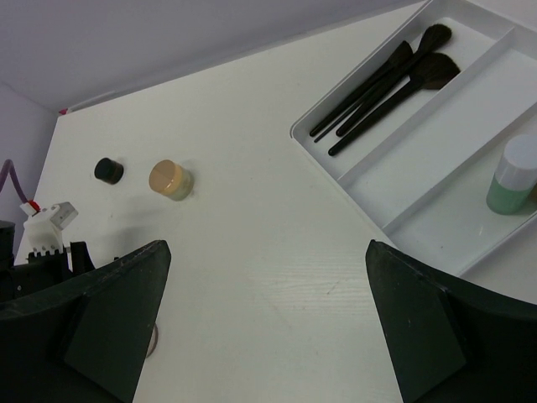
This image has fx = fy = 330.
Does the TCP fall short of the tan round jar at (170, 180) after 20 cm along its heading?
yep

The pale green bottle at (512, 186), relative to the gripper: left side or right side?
right

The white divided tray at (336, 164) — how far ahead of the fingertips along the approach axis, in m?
about 0.243 m

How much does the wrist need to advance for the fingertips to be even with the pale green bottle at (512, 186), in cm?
about 10.7 cm

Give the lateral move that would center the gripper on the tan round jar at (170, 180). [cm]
14.9 cm left

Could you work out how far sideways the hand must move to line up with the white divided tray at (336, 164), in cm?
9.2 cm right

